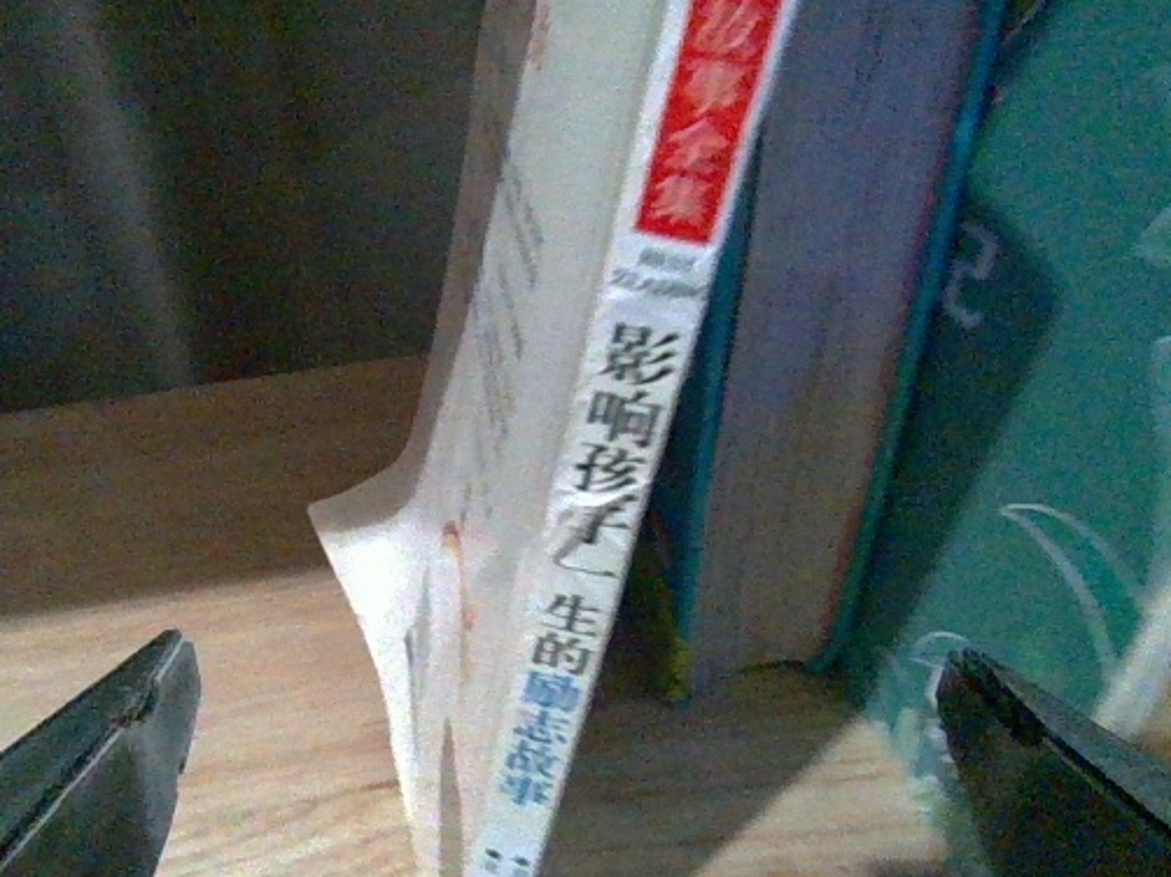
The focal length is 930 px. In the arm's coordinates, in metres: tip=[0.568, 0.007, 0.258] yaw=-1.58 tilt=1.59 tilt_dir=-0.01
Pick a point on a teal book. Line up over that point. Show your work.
Teal book: at (1081, 325)
Spot straight below the gripper: (563, 673)
Offset right in the picture ~ 0.081 m
Offset up in the picture ~ 0.050 m
Picture right, in the arm's axes = (cos(yaw), sin(yaw)) = (cos(-1.58), sin(-1.58)) = (-0.009, -1.000)
Picture up, in the arm's axes = (-sin(yaw), cos(yaw)) = (1.000, -0.009)
Move = offset right * picture right + offset up * picture up = 0.081 * (-0.009, -1.000) + 0.050 * (1.000, -0.009) = (0.049, -0.081) m
Target = tip + move = (0.568, 0.007) + (0.049, -0.081) = (0.617, -0.074) m
Length of the move = sqrt(0.049**2 + (-0.081)**2) = 0.095 m
Lined up before the move (within 0.02 m)? 0.095 >= 0.02, so no
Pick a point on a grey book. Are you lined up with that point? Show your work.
Grey book: at (836, 353)
Spot straight below the gripper: (563, 673)
Offset right in the picture ~ 0.057 m
Offset up in the picture ~ 0.083 m
Picture right, in the arm's axes = (cos(yaw), sin(yaw)) = (cos(-1.58), sin(-1.58)) = (-0.009, -1.000)
Picture up, in the arm's axes = (-sin(yaw), cos(yaw)) = (1.000, -0.009)
Move = offset right * picture right + offset up * picture up = 0.057 * (-0.009, -1.000) + 0.083 * (1.000, -0.009) = (0.082, -0.058) m
Target = tip + move = (0.568, 0.007) + (0.082, -0.058) = (0.650, -0.051) m
Length of the move = sqrt(0.082**2 + (-0.058)**2) = 0.100 m
Lined up (within 0.02 m)? 0.100 >= 0.02, so no
